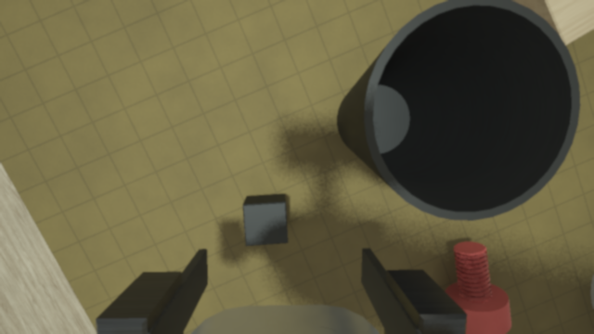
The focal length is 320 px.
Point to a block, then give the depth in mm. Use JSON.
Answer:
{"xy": [264, 219], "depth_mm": 196}

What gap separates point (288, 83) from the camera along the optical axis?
8.35 inches

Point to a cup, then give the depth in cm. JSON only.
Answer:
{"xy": [466, 109], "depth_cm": 15.9}

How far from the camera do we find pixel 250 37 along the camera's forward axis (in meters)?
0.207

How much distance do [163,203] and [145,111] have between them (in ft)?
0.204

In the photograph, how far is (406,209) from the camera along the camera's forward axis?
0.746 feet

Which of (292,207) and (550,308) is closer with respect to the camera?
(292,207)

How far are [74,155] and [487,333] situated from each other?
0.289m

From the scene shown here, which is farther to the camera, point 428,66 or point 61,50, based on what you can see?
point 61,50

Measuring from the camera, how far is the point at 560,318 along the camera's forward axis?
0.804ft

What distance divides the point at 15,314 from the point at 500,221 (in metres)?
1.278

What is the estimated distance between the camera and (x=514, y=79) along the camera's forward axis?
127mm

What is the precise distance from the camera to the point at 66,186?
21.3 centimetres

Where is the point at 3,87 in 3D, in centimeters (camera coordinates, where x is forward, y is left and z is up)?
(20.3, 18.6, 5.0)

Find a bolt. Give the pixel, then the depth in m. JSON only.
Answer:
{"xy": [478, 291], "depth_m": 0.208}

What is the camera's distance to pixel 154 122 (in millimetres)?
211

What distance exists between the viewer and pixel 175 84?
208mm

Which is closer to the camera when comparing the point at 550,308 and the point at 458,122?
the point at 458,122

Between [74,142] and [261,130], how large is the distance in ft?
0.399

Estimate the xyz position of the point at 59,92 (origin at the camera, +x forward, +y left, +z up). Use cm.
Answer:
(20.5, 15.2, 4.8)
